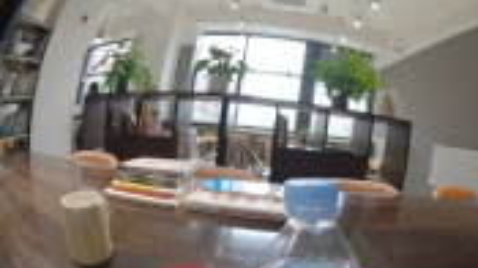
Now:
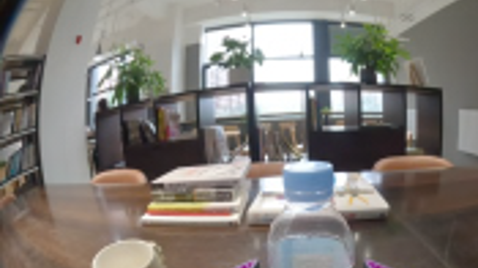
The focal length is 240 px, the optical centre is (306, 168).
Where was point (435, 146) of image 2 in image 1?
[397, 176]
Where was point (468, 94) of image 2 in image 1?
[445, 130]
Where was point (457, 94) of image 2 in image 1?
[434, 129]
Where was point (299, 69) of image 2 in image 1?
[284, 86]
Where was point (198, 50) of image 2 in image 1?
[192, 51]
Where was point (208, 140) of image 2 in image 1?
[182, 141]
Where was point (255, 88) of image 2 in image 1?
[231, 99]
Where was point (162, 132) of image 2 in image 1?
[141, 125]
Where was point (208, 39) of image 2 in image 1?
[204, 43]
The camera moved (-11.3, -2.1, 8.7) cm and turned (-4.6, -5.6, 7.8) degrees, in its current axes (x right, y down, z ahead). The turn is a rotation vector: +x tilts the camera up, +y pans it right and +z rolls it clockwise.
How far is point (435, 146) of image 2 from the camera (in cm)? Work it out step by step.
Same point in image 1: (397, 176)
Lens distortion: too large to triangulate
Depth by eye ≈ 188.2 cm
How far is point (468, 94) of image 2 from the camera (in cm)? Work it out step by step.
Same point in image 1: (445, 130)
Lens distortion: too large to triangulate
Depth by eye ≈ 323.5 cm
